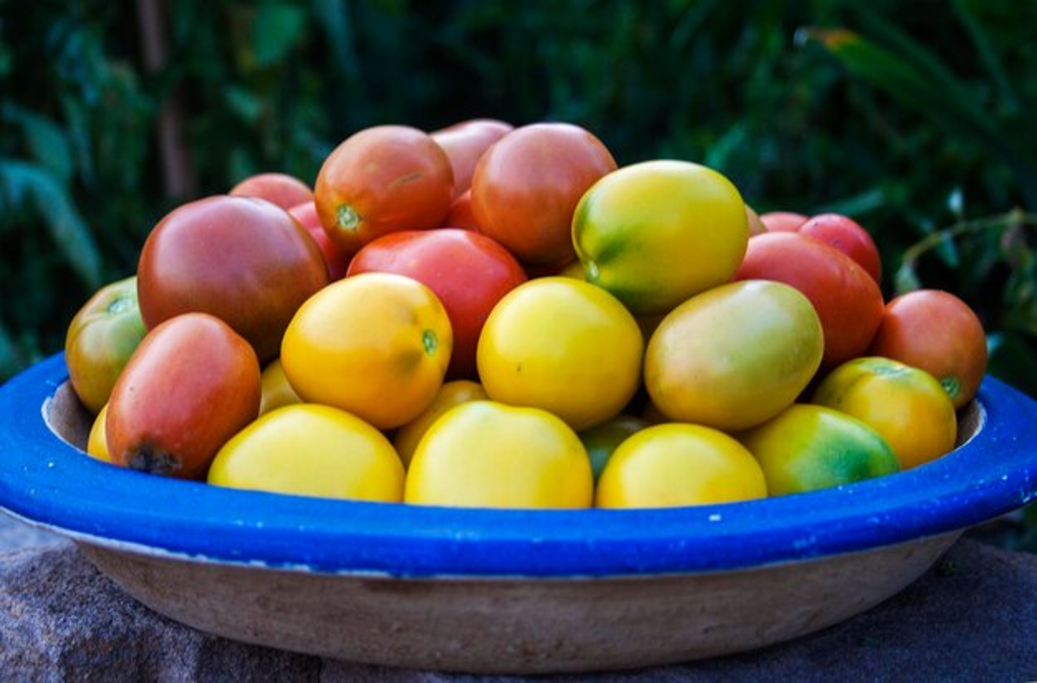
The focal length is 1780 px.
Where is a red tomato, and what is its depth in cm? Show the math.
Position in the image: (231, 267)
Edges: (141, 259), (327, 277)
Size in the image = √((327 − 141)² + (277 − 259)²) = 187 px
Physical size ≈ 6.6 cm
Distance = focal length × physical size ÷ size in the image = 1780 × 6.6 ÷ 187 = 62.8 cm
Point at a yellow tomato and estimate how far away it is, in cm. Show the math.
Position in the image: (310, 456)
Edges: (219, 451), (401, 465)
Size in the image = √((401 − 219)² + (465 − 451)²) = 183 px
Physical size ≈ 5.8 cm
Distance = focal length × physical size ÷ size in the image = 1780 × 5.8 ÷ 183 = 56.4 cm
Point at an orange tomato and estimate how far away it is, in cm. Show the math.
Position in the image: (370, 347)
Edges: (282, 352), (453, 343)
Size in the image = √((453 − 282)² + (352 − 343)²) = 171 px
Physical size ≈ 5.6 cm
Distance = focal length × physical size ÷ size in the image = 1780 × 5.6 ÷ 171 = 58.3 cm
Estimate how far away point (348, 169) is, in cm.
66.1
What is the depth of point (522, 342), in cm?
58.5
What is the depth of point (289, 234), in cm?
64.4
